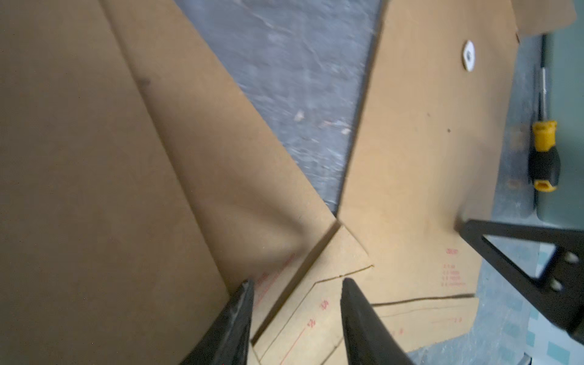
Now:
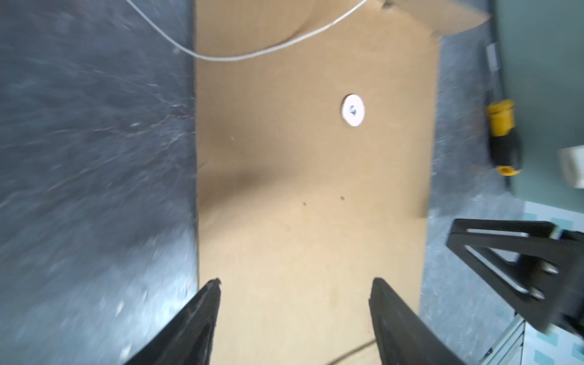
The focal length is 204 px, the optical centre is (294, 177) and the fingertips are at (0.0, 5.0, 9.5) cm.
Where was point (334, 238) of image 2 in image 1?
[438, 165]
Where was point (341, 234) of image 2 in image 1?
[442, 165]
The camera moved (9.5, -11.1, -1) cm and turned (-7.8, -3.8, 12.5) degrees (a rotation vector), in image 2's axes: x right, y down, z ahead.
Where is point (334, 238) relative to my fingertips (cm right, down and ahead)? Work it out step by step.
In image 1: (438, 165)
Lens distortion: small
Without the rotation = (438, 165) rotated by (7.8, 3.8, -12.5) degrees = (454, 100)
Shift in y = 100 - 238 = -138 px
Pixels from centre = 100 - 177 = -77 px
Depth = (focal length * move down - pixels from centre * move ahead) / shift = (204 * (-11.1) - (-77) * (-1)) / (-138) = (-2264.4 - 77) / (-138) = -2341.4 / (-138) = 17.0 cm
Right of the camera ≈ 3.3 cm
Down from the camera ≈ 4.7 cm
From the fingertips = (right, down, depth) - fingertips = (3.3, 4.7, 17.0) - (0.0, 5.0, 9.5) = (3.3, -0.3, 7.5) cm
Would the fingertips close on that exact spot? no
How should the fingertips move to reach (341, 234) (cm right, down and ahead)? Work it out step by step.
In image 1: (442, 165)
Lens distortion: small
Without the rotation = (442, 165) rotated by (7.8, 3.8, -12.5) degrees = (459, 99)
Shift in y = 99 - 234 = -135 px
Pixels from centre = 99 - 177 = -78 px
Depth = (focal length * move down - pixels from centre * move ahead) / shift = (204 * (-11.1) - (-78) * (-1)) / (-135) = (-2264.4 - 78) / (-135) = -2342.4 / (-135) = 17.4 cm
Right of the camera ≈ 4.0 cm
Down from the camera ≈ 4.5 cm
From the fingertips = (right, down, depth) - fingertips = (4.0, 4.5, 17.4) - (0.0, 5.0, 9.5) = (4.0, -0.5, 7.9) cm
Would the fingertips close on that exact spot? no
